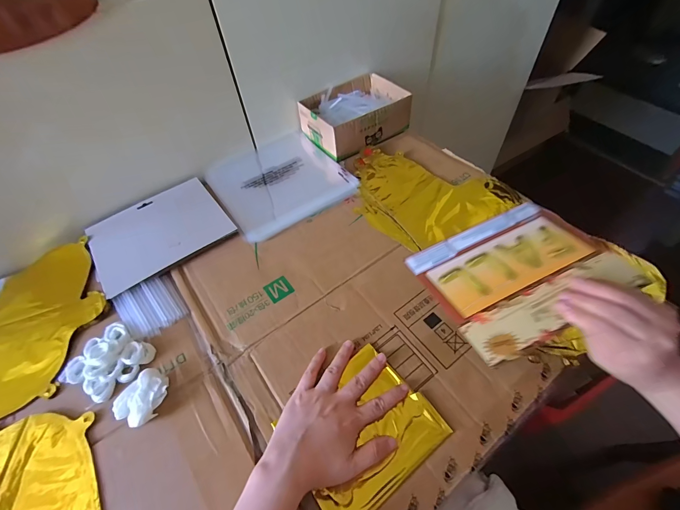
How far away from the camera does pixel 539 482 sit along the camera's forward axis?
4.193 ft

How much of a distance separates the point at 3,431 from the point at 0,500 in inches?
2.74

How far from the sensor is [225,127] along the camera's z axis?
68.2cm

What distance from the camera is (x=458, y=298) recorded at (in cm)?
35.0

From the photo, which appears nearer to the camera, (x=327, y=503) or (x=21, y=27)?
(x=327, y=503)

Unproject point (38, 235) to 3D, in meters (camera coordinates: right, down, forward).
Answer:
(-0.473, -0.030, 0.509)

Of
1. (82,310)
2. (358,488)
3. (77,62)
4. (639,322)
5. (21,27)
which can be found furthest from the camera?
(77,62)

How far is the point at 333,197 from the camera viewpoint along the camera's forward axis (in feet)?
1.84

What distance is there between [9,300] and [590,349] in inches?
29.15

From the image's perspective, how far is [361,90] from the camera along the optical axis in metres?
0.68

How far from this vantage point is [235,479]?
1.044 ft

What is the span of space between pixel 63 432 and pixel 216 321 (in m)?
0.19

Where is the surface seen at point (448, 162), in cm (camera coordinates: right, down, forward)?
(20.1, -17.1, 60.3)

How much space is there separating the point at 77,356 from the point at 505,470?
1.57 metres

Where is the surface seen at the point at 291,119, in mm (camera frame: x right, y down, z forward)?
(-104, -291, 696)

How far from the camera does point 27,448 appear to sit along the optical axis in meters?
0.34

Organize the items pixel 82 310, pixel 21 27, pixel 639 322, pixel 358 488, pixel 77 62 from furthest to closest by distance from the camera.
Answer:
pixel 77 62
pixel 82 310
pixel 21 27
pixel 358 488
pixel 639 322

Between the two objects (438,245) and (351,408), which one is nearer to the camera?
(351,408)

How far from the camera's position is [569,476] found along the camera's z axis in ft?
4.04

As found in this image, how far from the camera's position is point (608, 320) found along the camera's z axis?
289 millimetres

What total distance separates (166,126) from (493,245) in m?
0.62

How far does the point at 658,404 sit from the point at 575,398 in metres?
0.30

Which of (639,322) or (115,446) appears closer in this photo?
(639,322)
